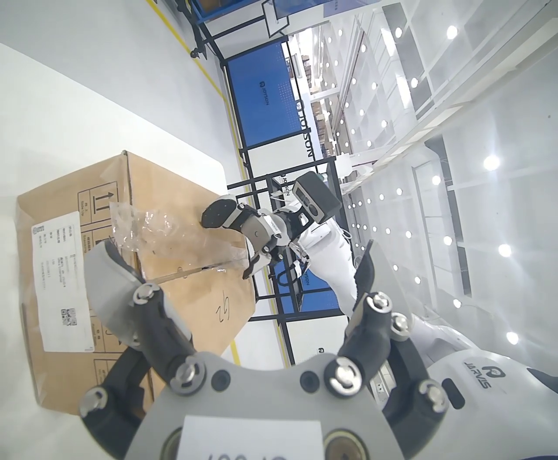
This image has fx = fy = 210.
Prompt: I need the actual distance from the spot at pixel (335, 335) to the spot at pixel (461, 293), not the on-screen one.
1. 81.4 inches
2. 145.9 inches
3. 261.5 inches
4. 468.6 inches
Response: 2

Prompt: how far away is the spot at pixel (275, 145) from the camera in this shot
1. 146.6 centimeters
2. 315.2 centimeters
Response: 2

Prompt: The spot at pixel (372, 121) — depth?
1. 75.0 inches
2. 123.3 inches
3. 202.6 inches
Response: 3

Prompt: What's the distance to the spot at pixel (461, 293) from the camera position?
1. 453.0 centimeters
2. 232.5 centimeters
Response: 1

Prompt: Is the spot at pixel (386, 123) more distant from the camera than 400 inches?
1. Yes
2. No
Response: 2

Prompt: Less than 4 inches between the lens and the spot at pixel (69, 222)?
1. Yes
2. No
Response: 2

